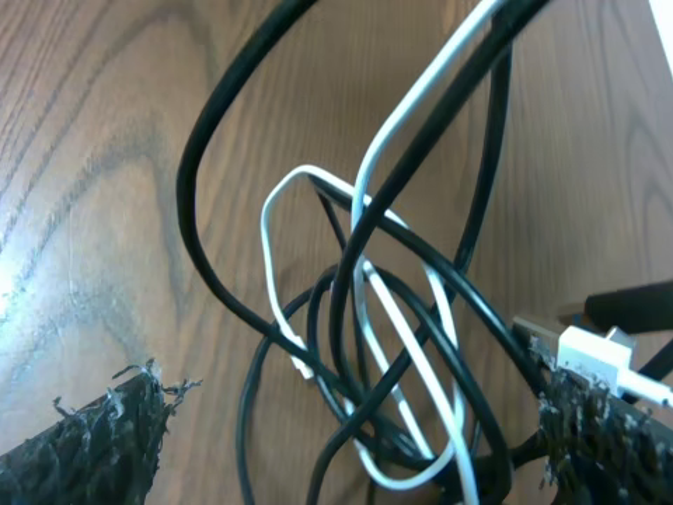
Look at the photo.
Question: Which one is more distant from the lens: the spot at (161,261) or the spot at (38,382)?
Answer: spot at (161,261)

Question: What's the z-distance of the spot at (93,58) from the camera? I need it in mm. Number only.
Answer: 271

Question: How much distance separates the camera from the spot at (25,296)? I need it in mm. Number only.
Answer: 217

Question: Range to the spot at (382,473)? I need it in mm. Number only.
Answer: 250

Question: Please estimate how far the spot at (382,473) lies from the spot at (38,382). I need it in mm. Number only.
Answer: 177

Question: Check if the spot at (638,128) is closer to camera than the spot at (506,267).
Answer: No

